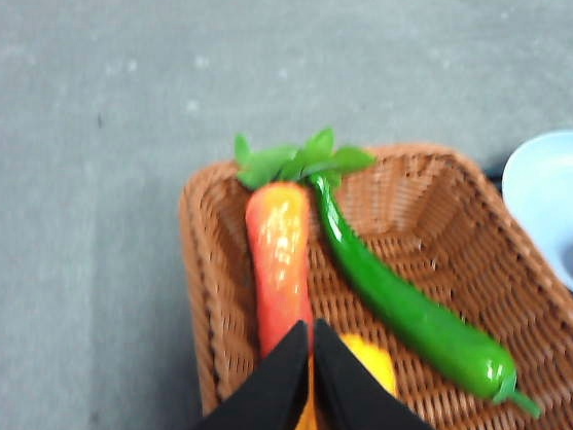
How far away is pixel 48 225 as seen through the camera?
0.338 metres

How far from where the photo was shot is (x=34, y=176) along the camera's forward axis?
1.205 feet

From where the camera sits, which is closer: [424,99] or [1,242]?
[1,242]

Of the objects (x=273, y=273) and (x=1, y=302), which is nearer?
(x=273, y=273)

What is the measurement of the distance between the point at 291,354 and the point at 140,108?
1.224 ft

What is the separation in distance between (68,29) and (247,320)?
40.7 cm

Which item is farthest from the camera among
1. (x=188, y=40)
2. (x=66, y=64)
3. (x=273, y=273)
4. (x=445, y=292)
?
(x=188, y=40)

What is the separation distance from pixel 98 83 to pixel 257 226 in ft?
0.895

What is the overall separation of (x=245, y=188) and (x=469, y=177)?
0.490 feet

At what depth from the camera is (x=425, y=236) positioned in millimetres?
335

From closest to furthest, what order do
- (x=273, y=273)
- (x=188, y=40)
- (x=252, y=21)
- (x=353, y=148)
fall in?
1. (x=273, y=273)
2. (x=353, y=148)
3. (x=188, y=40)
4. (x=252, y=21)

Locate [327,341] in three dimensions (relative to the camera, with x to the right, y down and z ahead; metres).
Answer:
(0.010, 0.030, 0.110)

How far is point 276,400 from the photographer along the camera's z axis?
3.29 inches

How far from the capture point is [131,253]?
1.075 feet

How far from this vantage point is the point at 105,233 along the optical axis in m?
0.338

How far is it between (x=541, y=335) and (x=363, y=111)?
0.880 feet

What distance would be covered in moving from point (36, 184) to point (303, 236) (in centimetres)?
21.9

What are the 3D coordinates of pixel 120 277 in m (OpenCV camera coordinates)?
(-0.108, 0.041, 0.315)

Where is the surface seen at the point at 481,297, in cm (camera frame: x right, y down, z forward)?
(12.4, 5.2, 28.9)

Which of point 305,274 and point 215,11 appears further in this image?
point 215,11

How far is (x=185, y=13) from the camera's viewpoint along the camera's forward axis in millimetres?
548

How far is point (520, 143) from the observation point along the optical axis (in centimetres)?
43.8

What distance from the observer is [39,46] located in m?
0.481
